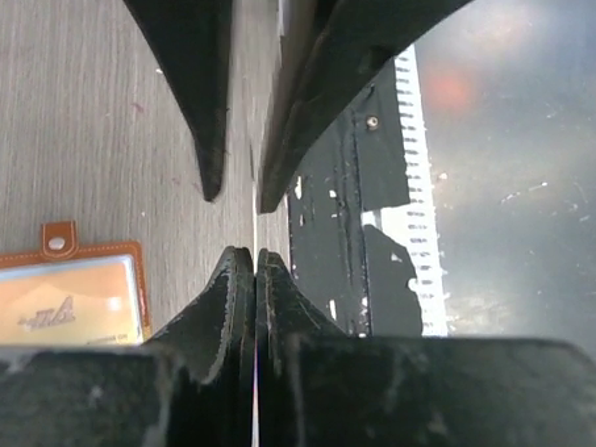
Please tell me the depth of pixel <46, 235> as seen from the camera. Reply in plain English. Pixel <46, 235> sits 322 millimetres from the camera.
Guess how far pixel <519, 260> is from the lens. Reply in plain English. In this image, the depth of pixel <519, 260> is roughly 460 millimetres.
Pixel <155, 437> and pixel <380, 209>: which of them is farther from the lens? Reply in plain English. Comparing pixel <380, 209> and pixel <155, 437>, the more distant object is pixel <380, 209>.
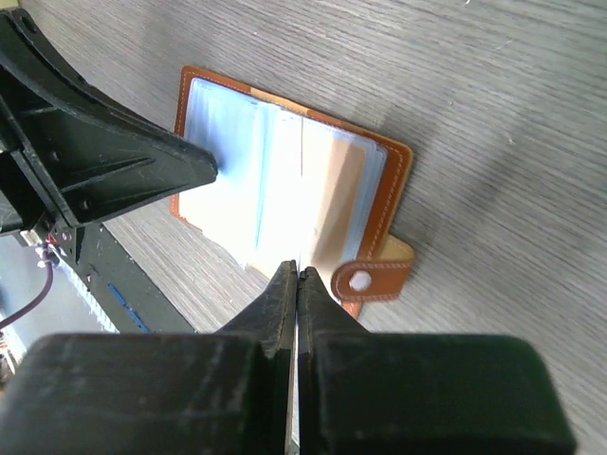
Please tell me the depth of pixel <267, 105> as seen from the camera. Reply in plain English. Pixel <267, 105> sits 195 millimetres from the camera.
Guess how far pixel <110, 141> is from the lens. Reply in plain English. In this image, the depth of pixel <110, 141> is roughly 190 millimetres.
Pixel <27, 125> and pixel <285, 288>: which of them is farther from the lens? Reply in plain English. Comparing pixel <285, 288> and pixel <27, 125>, the more distant object is pixel <27, 125>.
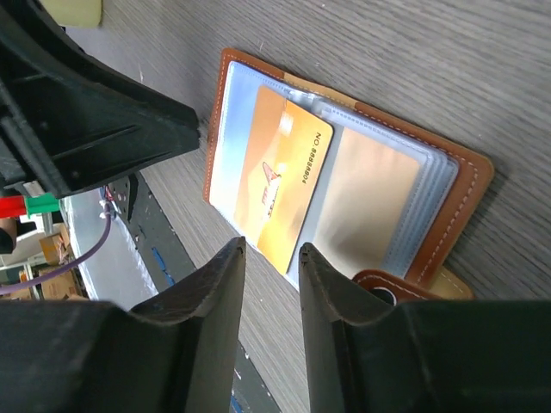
Please tell me the depth of pixel <188, 40> as seen from the camera. Reply in plain English. Pixel <188, 40> sits 236 millimetres from the camera.
Guess how far pixel <23, 147> is from the lens. Reply in plain English. In this image, the depth of pixel <23, 147> is roughly 171 millimetres.
Pixel <148, 238> and pixel <272, 283>: which of them is farther from the lens? Reply in plain English. Comparing pixel <272, 283> and pixel <148, 238>, the more distant object is pixel <148, 238>.
